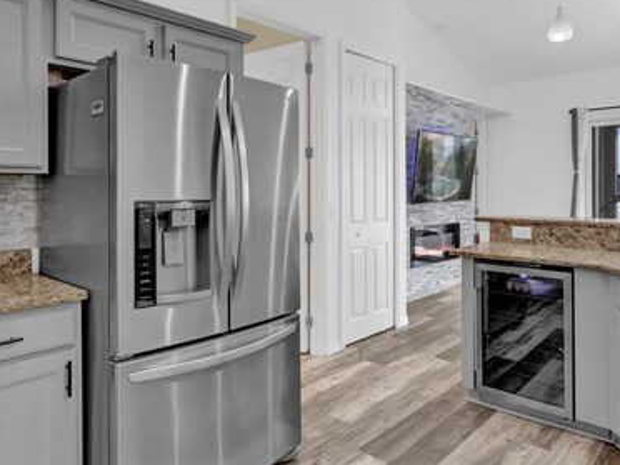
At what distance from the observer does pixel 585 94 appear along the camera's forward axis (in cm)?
668

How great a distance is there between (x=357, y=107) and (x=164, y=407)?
9.49 feet

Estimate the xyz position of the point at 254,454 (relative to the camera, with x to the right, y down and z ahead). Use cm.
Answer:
(-25, 98, 228)

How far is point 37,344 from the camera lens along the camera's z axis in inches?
71.7

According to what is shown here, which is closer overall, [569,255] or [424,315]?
[569,255]

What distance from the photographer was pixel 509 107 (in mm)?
7483

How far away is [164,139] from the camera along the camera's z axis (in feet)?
6.19

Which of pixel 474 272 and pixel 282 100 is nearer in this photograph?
pixel 282 100

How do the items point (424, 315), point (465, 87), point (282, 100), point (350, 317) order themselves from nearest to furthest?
point (282, 100) < point (350, 317) < point (424, 315) < point (465, 87)

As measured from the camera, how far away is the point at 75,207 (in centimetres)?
203

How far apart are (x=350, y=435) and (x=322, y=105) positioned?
231cm

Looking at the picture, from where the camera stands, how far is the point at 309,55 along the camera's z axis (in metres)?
3.81

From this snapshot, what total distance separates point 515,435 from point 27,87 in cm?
293

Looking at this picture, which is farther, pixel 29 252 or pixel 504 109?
pixel 504 109

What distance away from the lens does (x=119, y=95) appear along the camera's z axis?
1762mm

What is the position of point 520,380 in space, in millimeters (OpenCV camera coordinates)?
(1246, 864, 2970)

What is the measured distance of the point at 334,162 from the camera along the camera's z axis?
3886 mm

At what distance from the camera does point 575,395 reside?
2679mm

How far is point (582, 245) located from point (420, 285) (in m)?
2.72

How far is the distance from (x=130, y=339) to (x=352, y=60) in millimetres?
3005

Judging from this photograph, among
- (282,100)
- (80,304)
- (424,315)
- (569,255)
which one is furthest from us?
(424,315)

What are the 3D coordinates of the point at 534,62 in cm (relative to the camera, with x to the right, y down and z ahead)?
(312, -237, 666)

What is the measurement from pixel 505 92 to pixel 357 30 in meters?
4.34
